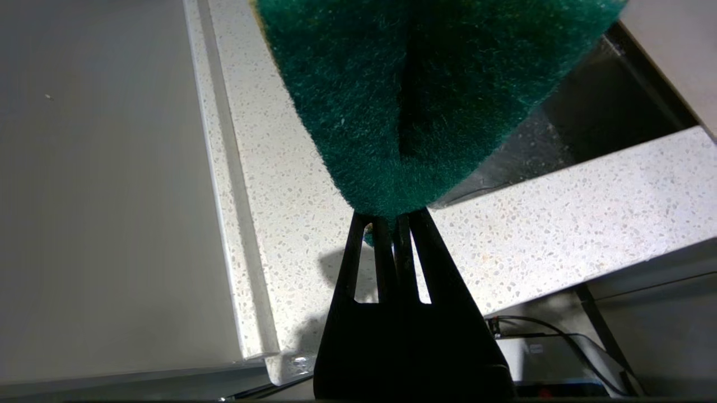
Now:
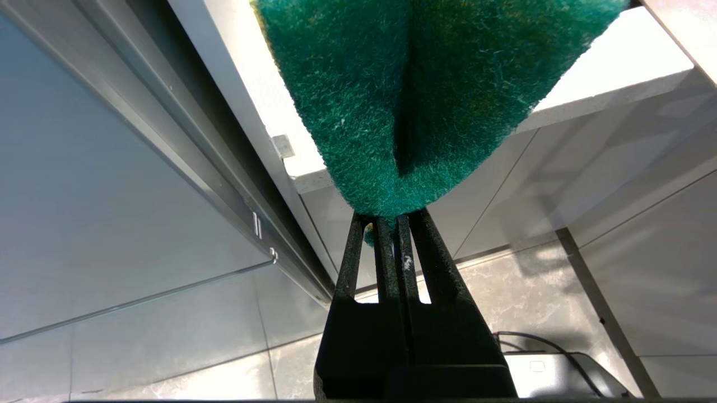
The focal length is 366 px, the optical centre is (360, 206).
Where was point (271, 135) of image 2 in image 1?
[243, 358]
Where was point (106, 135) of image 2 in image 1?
out of view
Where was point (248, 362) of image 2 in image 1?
out of view
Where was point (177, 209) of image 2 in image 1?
out of view
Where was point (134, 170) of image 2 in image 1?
out of view
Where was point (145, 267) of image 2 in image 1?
out of view
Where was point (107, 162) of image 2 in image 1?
out of view
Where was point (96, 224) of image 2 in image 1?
out of view
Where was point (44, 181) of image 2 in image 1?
out of view
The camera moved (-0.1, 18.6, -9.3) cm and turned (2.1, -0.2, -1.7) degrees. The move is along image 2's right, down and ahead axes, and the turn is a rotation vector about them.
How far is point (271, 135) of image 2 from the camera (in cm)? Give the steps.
Same point in image 1: (243, 358)
Lens distortion: small
Corrected for the turn = (243, 358) rotated by (-2.1, 0.2, 1.7) degrees = (238, 370)
Disparity in y = 370 - 135 = 235 px
Pixels from centre = 370 - 206 = 164 px
Depth = (focal length * move down - pixels from centre * move ahead) / disparity = (366 * 18.6 - 164 * (-9.3)) / 235 = (6807.6 - (-1525.2)) / 235 = 8332.8 / 235 = 35.5 cm
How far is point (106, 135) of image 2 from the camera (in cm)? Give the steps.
Same point in image 1: out of view, so can't triangulate
Estimated depth ≈ 19.0 cm
